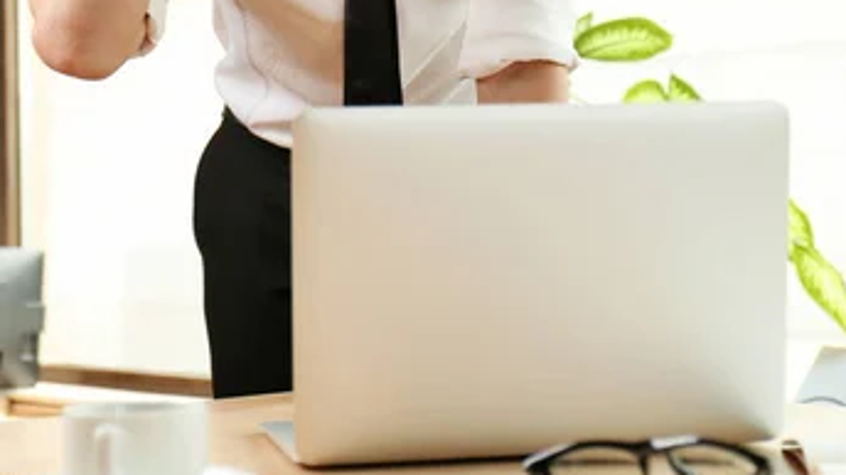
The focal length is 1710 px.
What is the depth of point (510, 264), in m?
1.006
